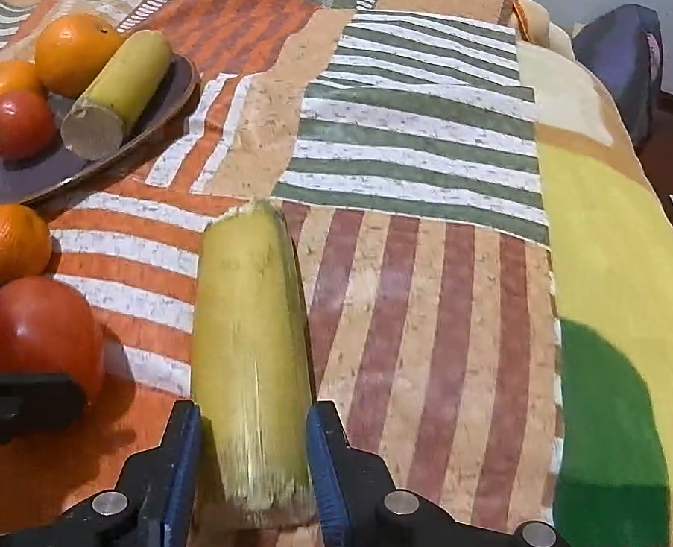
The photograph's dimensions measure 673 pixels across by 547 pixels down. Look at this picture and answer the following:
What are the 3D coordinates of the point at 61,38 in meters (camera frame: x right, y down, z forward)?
(-0.167, -0.157, 0.230)

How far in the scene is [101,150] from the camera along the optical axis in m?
0.209

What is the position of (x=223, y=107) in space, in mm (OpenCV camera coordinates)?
(-59, -93, 238)

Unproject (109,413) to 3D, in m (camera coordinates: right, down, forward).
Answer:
(-0.076, 0.048, 0.139)

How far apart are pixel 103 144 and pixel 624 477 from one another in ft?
0.900

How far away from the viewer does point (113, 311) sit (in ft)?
0.532

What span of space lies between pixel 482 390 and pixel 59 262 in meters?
0.181

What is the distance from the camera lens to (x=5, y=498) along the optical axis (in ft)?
0.355

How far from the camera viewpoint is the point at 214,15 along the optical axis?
0.351 meters

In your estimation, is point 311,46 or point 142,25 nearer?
point 311,46

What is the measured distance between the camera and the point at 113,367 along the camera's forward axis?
0.150 meters

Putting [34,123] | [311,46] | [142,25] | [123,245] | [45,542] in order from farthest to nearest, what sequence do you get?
[142,25]
[311,46]
[34,123]
[123,245]
[45,542]

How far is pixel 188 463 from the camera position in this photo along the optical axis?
0.285ft

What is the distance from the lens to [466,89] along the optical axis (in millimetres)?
233

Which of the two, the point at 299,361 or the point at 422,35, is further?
the point at 422,35

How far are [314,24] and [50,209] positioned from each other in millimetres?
229

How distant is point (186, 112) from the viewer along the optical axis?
241 mm

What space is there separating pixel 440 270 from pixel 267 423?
9.6cm

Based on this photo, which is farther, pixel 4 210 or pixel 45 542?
pixel 4 210

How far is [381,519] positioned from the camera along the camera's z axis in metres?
0.073

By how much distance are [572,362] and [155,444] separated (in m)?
0.152

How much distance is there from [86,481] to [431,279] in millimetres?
141

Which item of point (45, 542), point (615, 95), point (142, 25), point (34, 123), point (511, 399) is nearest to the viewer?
point (45, 542)
